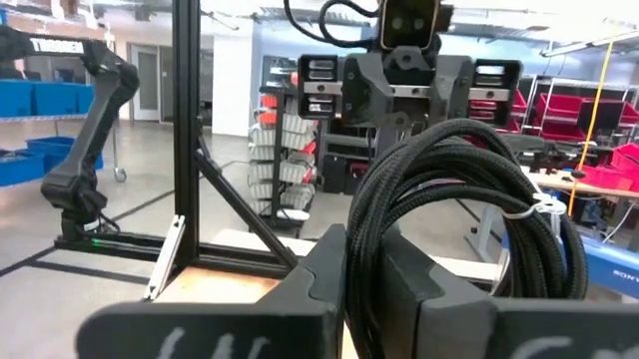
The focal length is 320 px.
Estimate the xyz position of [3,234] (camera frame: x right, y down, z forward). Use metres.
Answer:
(-2.338, 0.405, 2.354)

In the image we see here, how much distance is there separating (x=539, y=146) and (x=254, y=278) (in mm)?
2649

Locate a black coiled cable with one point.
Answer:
[469, 200]

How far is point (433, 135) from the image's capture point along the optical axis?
0.10m

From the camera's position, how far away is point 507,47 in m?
4.72

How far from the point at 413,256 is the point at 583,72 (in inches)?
238.44

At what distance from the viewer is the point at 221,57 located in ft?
16.48

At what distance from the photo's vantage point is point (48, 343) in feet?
4.74

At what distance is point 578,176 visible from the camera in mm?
2168

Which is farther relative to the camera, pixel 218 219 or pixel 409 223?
pixel 409 223

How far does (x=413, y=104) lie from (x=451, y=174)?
19.3cm

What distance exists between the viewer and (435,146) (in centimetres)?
10.2

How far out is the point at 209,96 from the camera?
5185 mm

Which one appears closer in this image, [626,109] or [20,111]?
[20,111]

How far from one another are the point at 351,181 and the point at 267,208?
1502mm

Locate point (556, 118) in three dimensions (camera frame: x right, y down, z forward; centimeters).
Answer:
(296.3, -77.5, 394.7)

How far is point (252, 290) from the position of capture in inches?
22.82

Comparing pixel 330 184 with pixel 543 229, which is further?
pixel 330 184
